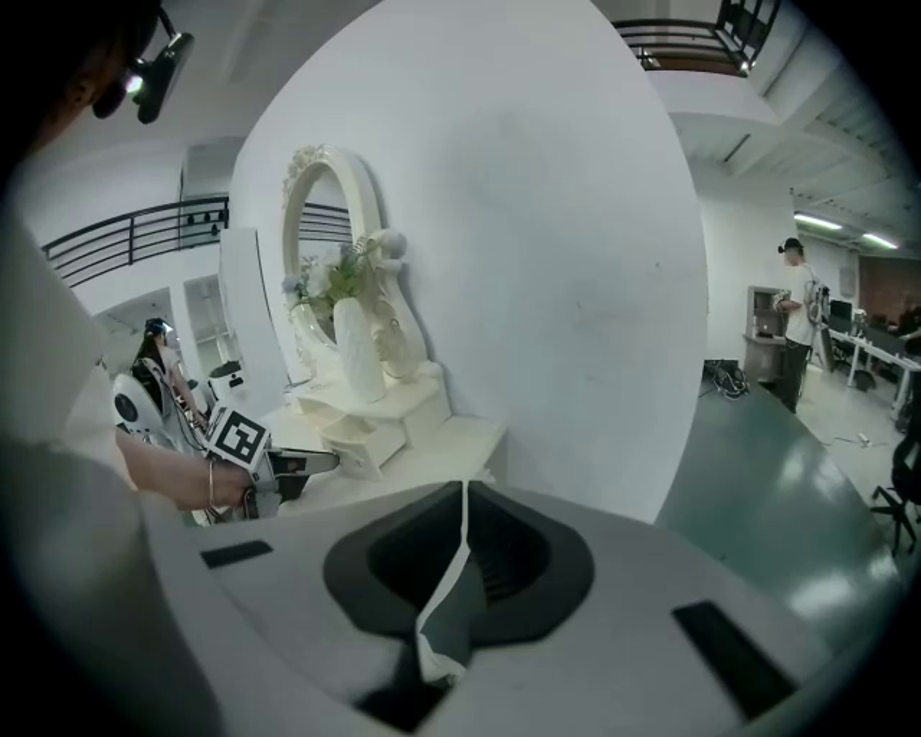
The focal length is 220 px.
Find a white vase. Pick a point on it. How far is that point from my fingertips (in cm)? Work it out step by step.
Where the fingertips would meet: at (450, 473), depth ≈ 10.7 cm
White vase: at (360, 359), depth ≈ 37.7 cm
Forward = object depth − fingertip depth = 37.7 − 10.7 = 27.0 cm
Right of the fingertips ≈ -18.3 cm
Down from the fingertips ≈ -7.6 cm
Distance = √(forward² + right² + down²) = √(27.0² + (-18.3)² + (-7.6)²) = 33.5 cm
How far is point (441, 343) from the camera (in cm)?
44.7
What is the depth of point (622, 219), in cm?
21.7
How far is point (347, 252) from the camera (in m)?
0.308
